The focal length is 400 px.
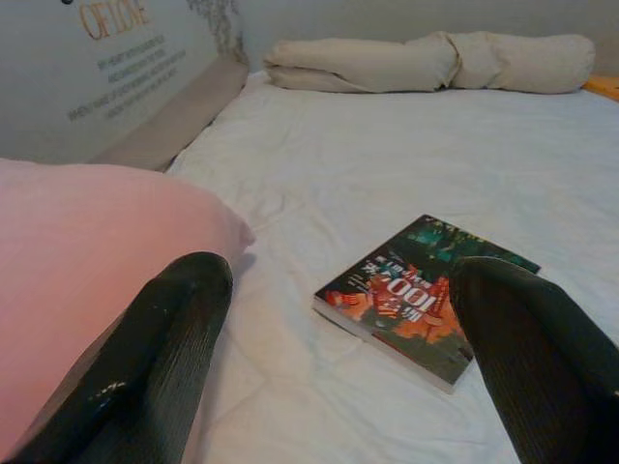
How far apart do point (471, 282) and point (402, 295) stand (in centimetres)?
29.3

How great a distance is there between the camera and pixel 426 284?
1.289 feet

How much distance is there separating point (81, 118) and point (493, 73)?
950mm

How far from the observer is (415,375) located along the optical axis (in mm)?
313

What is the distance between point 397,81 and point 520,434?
3.357 ft

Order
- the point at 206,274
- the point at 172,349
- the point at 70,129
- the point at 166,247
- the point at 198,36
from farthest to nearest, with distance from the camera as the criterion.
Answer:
the point at 198,36 > the point at 70,129 > the point at 166,247 > the point at 206,274 > the point at 172,349

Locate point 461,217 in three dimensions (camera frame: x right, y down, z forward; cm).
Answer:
(19.3, -1.9, 51.8)

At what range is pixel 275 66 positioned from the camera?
1050 millimetres

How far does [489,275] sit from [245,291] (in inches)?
12.98

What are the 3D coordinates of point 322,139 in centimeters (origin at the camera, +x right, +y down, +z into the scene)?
(1.7, -17.6, 75.5)

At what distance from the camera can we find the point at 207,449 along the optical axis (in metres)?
0.26

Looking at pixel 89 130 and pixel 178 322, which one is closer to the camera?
pixel 178 322

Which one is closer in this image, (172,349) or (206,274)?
(172,349)

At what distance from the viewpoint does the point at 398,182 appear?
60.5cm

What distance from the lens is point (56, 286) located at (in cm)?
20.3

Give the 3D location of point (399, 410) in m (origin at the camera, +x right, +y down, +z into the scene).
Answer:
(0.063, 0.129, 0.289)

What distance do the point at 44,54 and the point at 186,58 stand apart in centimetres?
40.8

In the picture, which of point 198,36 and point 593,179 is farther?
point 198,36

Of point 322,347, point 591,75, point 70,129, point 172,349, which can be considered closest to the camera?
point 172,349

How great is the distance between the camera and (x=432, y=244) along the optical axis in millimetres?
452

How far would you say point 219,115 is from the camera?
0.87 m

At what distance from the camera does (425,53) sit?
987 millimetres

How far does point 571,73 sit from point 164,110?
38.30 inches
